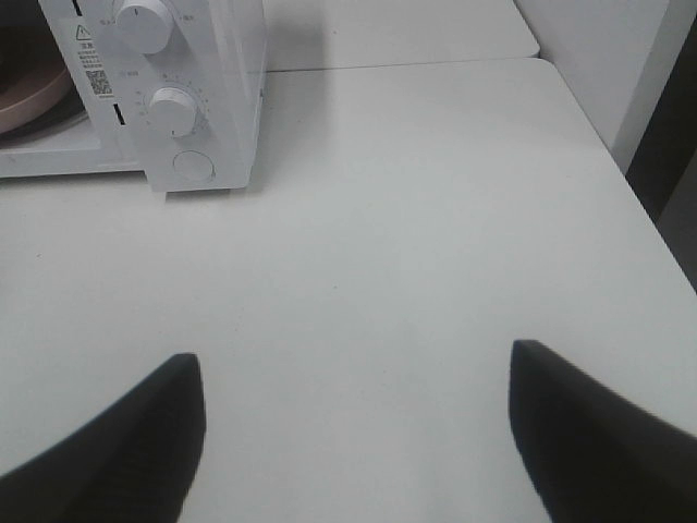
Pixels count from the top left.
**In terms of distance to the camera, which is greater: the surface at column 341, row 219 or the surface at column 326, row 494?**
the surface at column 341, row 219

**How far is the surface at column 688, row 19 from where the picture was taken in cm? A rough figure will do. Don't use digits.**
forty-five centimetres

**How far back from the lens is the surface at column 256, row 181 in cm? A rough figure will do. Don't use digits.**
fifty-five centimetres

**Depth reading at the surface at column 540, row 471 in cm? A rough figure will do. Don't use digits.**
eleven centimetres

**What's the camera depth reading for the surface at column 624, row 267 in cm? A rough figure will do. Don't use digits.**
forty-six centimetres

